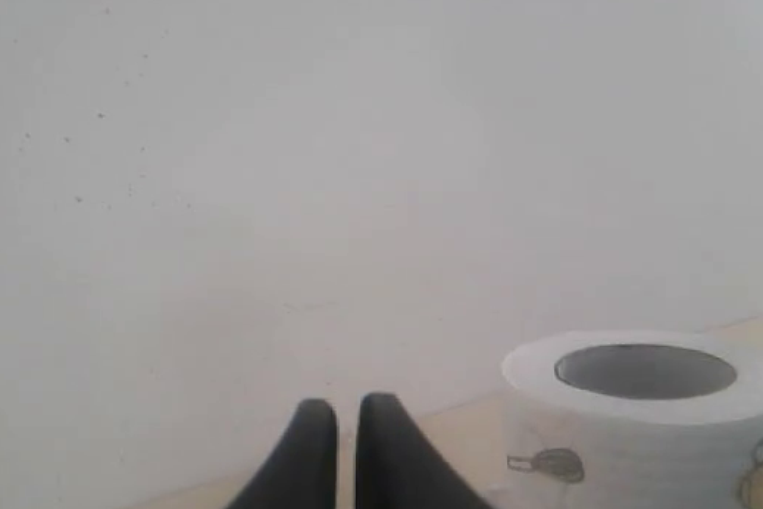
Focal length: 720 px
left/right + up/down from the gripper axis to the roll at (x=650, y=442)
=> The gripper should go 76 millimeters right and 30 millimeters down.
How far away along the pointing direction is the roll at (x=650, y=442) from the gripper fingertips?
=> About 60 millimeters along the axis.
